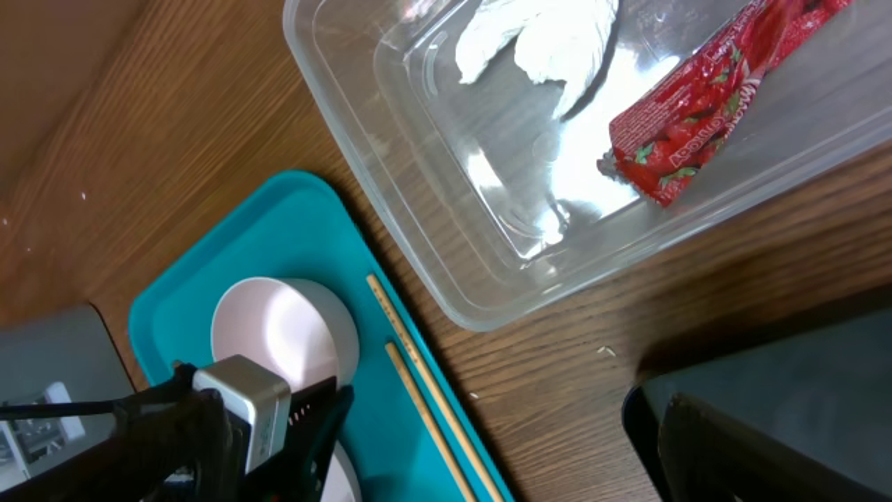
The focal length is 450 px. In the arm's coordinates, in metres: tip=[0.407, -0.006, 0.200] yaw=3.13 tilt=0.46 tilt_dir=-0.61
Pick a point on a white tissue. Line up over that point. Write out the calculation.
White tissue: pixel (562, 28)
Where the gripper would land: (538, 290)
Error right in the picture ≈ -0.005 m (as if seen from straight overhead; perspective puts the point's pixel right of the landing spot)
Error up in the picture ≈ 0.125 m
Picture right, in the arm's axes = (cos(yaw), sin(yaw)) = (cos(3.13), sin(3.13)) = (-1.000, 0.012)
Picture up, in the arm's axes = (-sin(yaw), cos(yaw)) = (-0.012, -1.000)
Move = error right × picture right + error up × picture up = -0.005 × (-1.000, 0.012) + 0.125 × (-0.012, -1.000) = (0.004, -0.125) m
Target = tip + move = (0.407, -0.006) + (0.004, -0.125) = (0.411, -0.131) m
Distance to move = √(0.004² + (-0.125)²) = 0.125 m
Already lined up (within 0.02 m)? 0.125 ≥ 0.02, so no
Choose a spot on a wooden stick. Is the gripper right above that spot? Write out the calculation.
Wooden stick: pixel (404, 335)
Where the gripper would land: (538, 290)
Error right in the picture ≈ -0.110 m
Error up in the picture ≈ -0.069 m
Picture right, in the arm's axes = (cos(yaw), sin(yaw)) = (cos(3.13), sin(3.13)) = (-1.000, 0.012)
Picture up, in the arm's axes = (-sin(yaw), cos(yaw)) = (-0.012, -1.000)
Move = error right × picture right + error up × picture up = -0.110 × (-1.000, 0.012) + (-0.069) × (-0.012, -1.000) = (0.111, 0.068) m
Target = tip + move = (0.407, -0.006) + (0.111, 0.068) = (0.518, 0.062) m
Distance to move = √(0.111² + 0.068²) = 0.130 m
Lined up (within 0.02 m)? 0.130 ≥ 0.02, so no
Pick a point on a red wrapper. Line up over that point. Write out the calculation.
Red wrapper: pixel (671, 133)
Where the gripper would land: (538, 290)
Error right in the picture ≈ 0.050 m
Error up in the picture ≈ 0.069 m
Picture right, in the arm's axes = (cos(yaw), sin(yaw)) = (cos(3.13), sin(3.13)) = (-1.000, 0.012)
Picture up, in the arm's axes = (-sin(yaw), cos(yaw)) = (-0.012, -1.000)
Move = error right × picture right + error up × picture up = 0.050 × (-1.000, 0.012) + 0.069 × (-0.012, -1.000) = (-0.051, -0.068) m
Target = tip + move = (0.407, -0.006) + (-0.051, -0.068) = (0.356, -0.074) m
Distance to move = √((-0.051)² + (-0.068)²) = 0.085 m
Already lined up (within 0.02 m)? 0.085 ≥ 0.02, so no
